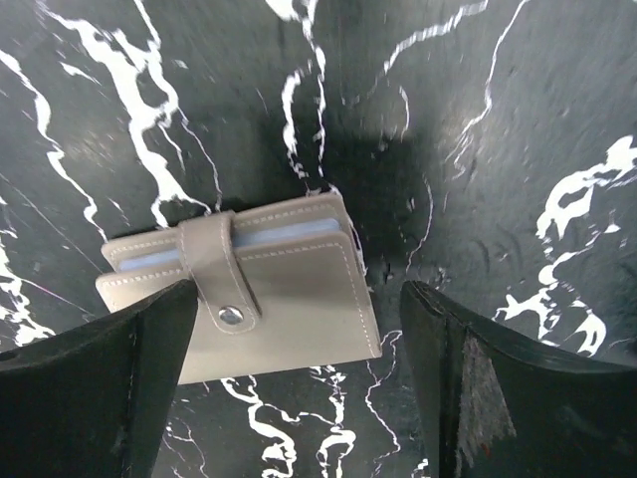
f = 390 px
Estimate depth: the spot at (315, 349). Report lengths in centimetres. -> It's roughly 16.4 cm from the lens.
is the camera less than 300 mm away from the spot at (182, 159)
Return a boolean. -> true
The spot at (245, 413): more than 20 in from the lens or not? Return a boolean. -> false
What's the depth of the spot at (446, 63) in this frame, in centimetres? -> Somewhere near 11.9 cm.
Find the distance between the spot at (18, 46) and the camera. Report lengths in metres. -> 0.124 m or so.
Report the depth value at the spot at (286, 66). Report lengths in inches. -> Its depth is about 4.8 in.
